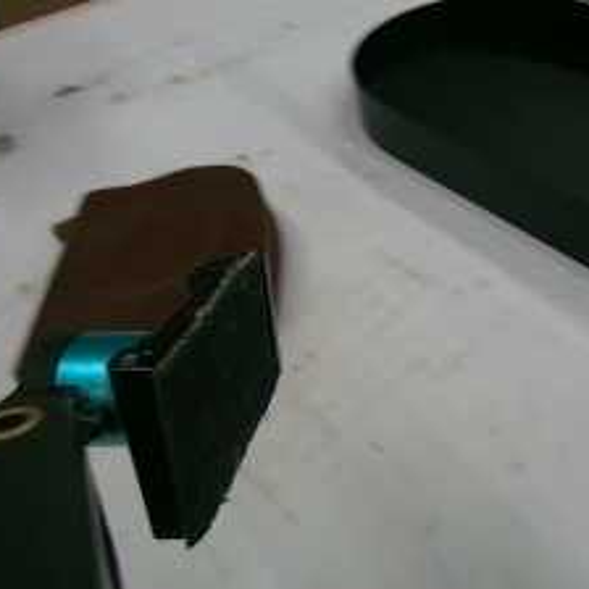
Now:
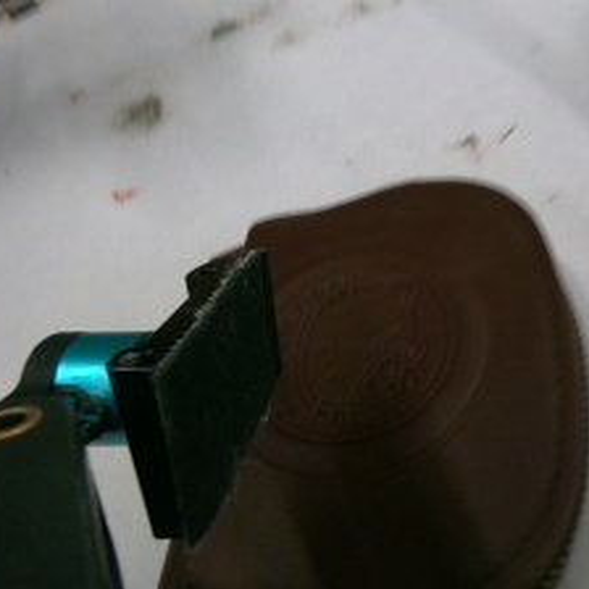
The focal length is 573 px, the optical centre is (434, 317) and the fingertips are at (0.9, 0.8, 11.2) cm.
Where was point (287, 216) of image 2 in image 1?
[112, 189]
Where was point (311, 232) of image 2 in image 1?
[127, 195]
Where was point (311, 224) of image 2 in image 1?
[130, 193]
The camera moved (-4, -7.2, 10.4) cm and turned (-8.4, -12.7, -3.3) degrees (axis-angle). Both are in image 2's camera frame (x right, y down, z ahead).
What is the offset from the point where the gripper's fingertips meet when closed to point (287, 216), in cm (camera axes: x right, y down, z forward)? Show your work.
Match in image 1: (112, 189)
Lens distortion: small
With the camera's turn undone = (112, 189) rotated by (8.4, 12.7, 3.3) degrees = (262, 99)
Shift in y = 99 − 216 = -117 px
Pixels from centre = 99 − 317 = -218 px
Depth = (focal length × move down − pixels from centre × move ahead) ÷ shift = (573 × (-7.2) − (-218) × 10.4) ÷ (-117) = (-4125.6 − (-2267.2)) ÷ (-117) = -1858.4 ÷ (-117) = 15.9 cm
Right of the camera = (x − centre x) × depth ÷ focal length = (287 − 434) × 15.9 ÷ 573 = -4.1 cm
Down from the camera = (y − centre y) × depth ÷ focal length = (216 − 317) × 15.9 ÷ 573 = -2.8 cm
Offset = (right, down, depth) − fingertips = (-4.1, -2.8, 15.9) − (0.9, 0.8, 11.2) = (-5.0, -3.6, 4.7) cm
If I closed now, would that point be between the fingertips? no
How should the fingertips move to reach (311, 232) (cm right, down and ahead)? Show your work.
Match in image 1: (127, 195)
Lens distortion: small
With the camera's turn undone = (127, 195) rotated by (8.4, 12.7, 3.3) degrees = (275, 105)
Shift in y = 105 − 232 = -127 px
Pixels from centre = 105 − 317 = -212 px
Depth = (focal length × move down − pixels from centre × move ahead) ÷ shift = (573 × (-7.2) − (-212) × 10.4) ÷ (-127) = (-4125.6 − (-2204.8)) ÷ (-127) = -1920.8 ÷ (-127) = 15.1 cm
Right of the camera = (x − centre x) × depth ÷ focal length = (311 − 434) × 15.1 ÷ 573 = -3.2 cm
Down from the camera = (y − centre y) × depth ÷ focal length = (232 − 317) × 15.1 ÷ 573 = -2.2 cm
Offset = (right, down, depth) − fingertips = (-3.2, -2.2, 15.1) − (0.9, 0.8, 11.2) = (-4.1, -3.0, 3.9) cm
If I closed now, would that point be between the fingertips? no
